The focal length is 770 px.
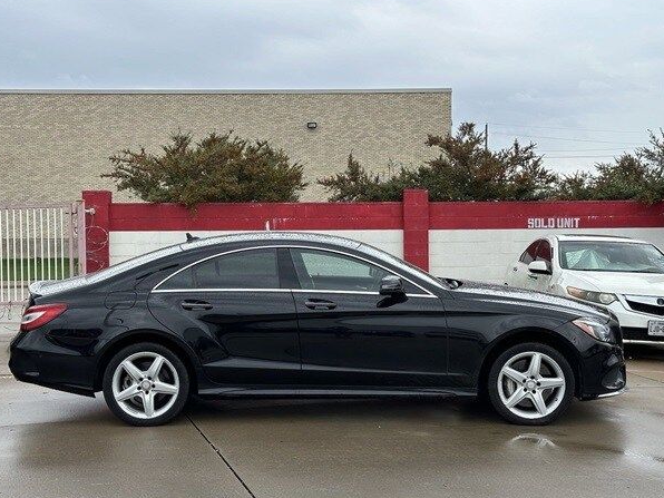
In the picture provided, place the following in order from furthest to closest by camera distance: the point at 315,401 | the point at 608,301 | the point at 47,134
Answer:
the point at 47,134 → the point at 608,301 → the point at 315,401

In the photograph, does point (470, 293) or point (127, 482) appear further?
point (470, 293)

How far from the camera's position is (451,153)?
15.9m

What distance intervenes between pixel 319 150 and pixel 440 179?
21.6 metres

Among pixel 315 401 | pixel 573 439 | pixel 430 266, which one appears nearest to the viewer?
pixel 573 439

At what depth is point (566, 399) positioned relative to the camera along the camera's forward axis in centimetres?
623

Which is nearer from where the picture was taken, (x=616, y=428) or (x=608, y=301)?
(x=616, y=428)

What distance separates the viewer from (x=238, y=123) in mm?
37113

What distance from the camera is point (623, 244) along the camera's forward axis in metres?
10.9

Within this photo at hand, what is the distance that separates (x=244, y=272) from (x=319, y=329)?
0.79 meters

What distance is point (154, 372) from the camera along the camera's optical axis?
19.9ft

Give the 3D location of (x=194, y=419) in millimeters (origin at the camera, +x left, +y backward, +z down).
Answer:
(1154, -6420, 1430)

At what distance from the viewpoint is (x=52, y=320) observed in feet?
19.9

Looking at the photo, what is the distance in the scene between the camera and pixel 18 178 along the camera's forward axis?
118 feet

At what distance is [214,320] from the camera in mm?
6111

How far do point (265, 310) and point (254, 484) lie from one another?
166cm

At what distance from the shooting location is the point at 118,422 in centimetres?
629

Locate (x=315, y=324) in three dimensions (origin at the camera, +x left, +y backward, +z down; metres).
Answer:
(0.13, -6.12, 0.61)

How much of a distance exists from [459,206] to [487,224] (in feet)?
2.11

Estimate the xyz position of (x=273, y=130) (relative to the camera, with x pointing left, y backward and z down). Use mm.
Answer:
(2844, -37247, -5739)

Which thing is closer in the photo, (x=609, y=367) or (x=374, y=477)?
(x=374, y=477)

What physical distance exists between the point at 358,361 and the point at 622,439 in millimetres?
2126

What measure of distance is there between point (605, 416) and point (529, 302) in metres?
1.31
